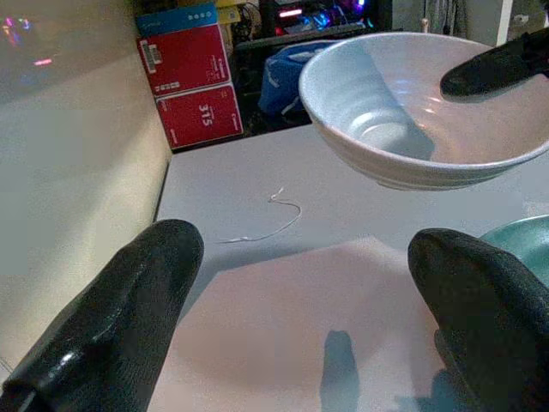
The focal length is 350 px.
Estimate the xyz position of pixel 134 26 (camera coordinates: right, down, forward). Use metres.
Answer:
(-0.264, -0.335, 0.639)

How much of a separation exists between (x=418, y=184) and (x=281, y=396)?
0.518 ft

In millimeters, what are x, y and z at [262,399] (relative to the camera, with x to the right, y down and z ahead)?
(-9, 124, 222)

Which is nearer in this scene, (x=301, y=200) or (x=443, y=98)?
(x=443, y=98)

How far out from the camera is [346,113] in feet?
0.926

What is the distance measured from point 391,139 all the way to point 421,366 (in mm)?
170

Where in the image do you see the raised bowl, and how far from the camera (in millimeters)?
(420, 130), 285 millimeters

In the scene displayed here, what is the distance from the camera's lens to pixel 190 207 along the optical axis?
0.474 metres

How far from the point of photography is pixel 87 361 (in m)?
0.054

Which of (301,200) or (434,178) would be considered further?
(301,200)

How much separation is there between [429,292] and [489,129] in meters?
0.214

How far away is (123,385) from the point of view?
62 mm

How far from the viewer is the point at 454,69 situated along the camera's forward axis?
0.267m

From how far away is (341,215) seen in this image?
1.268 feet

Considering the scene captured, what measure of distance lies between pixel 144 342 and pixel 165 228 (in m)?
0.028

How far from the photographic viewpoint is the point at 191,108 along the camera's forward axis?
0.695 meters

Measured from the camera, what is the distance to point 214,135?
0.723 m

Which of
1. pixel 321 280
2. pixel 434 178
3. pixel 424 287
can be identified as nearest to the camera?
pixel 424 287
